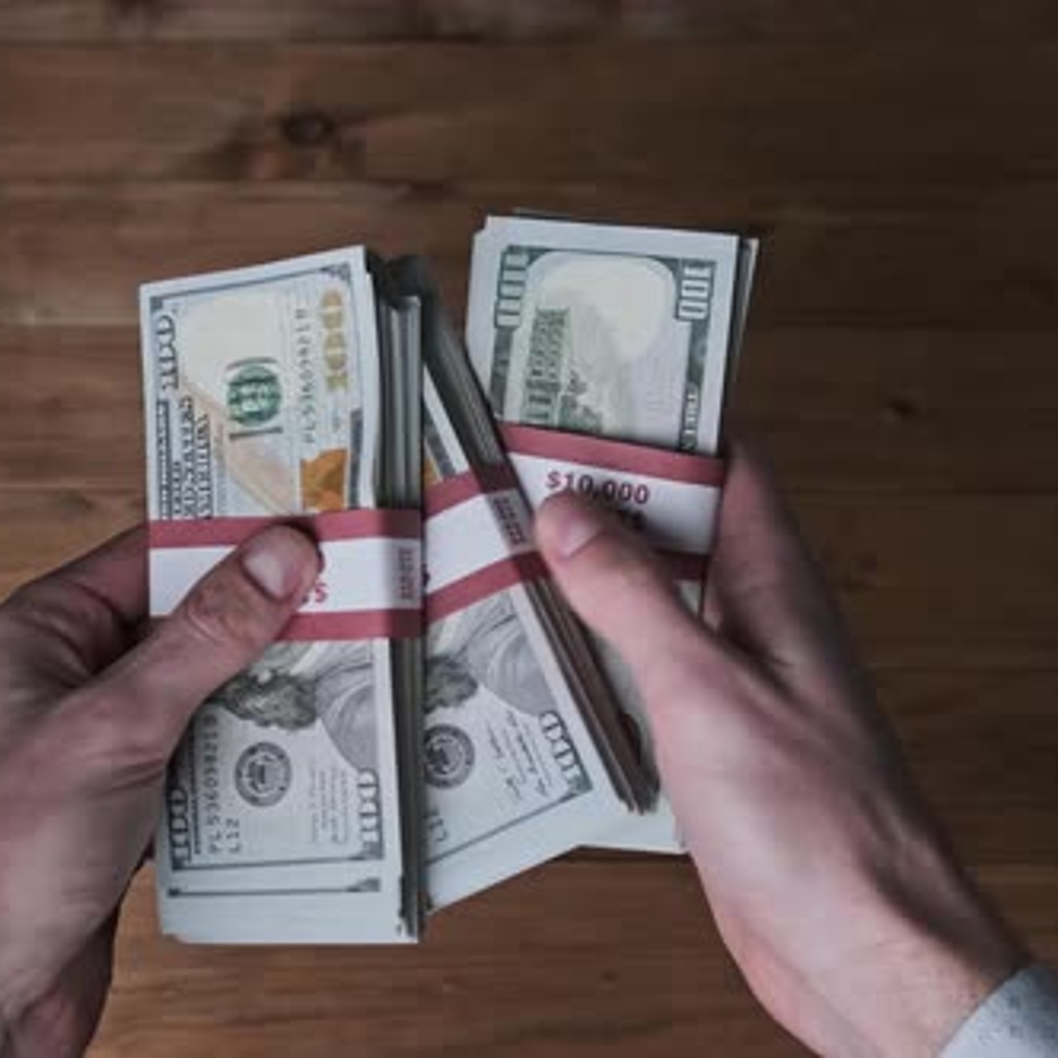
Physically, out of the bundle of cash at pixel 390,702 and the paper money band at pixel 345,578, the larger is the bundle of cash.
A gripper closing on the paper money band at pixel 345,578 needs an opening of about one inch.
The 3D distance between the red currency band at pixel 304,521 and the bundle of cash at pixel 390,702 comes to two inches.
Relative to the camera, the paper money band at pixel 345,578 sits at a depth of eighteen inches.
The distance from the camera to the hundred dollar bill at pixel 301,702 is eighteen inches.
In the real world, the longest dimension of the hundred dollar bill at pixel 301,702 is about six inches.
